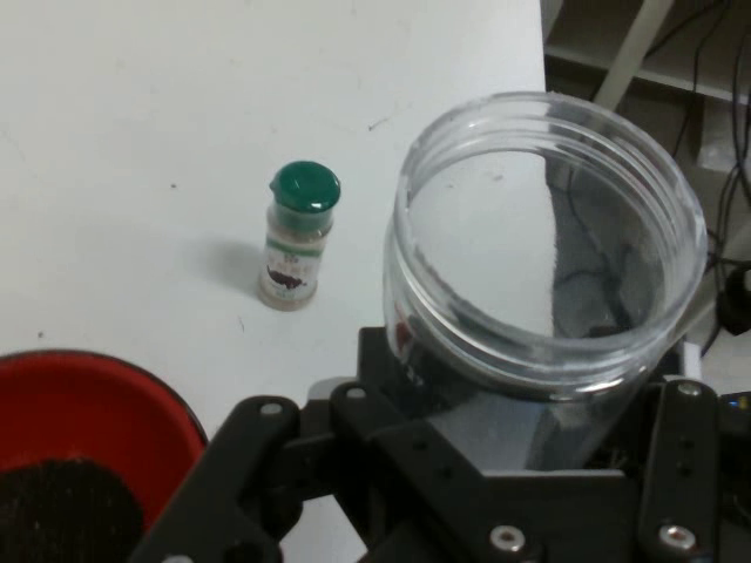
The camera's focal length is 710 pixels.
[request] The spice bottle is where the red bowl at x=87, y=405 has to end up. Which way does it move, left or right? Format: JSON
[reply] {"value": "right"}
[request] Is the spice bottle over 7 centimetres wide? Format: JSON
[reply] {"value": false}
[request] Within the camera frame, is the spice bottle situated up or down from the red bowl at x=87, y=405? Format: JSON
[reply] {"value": "up"}
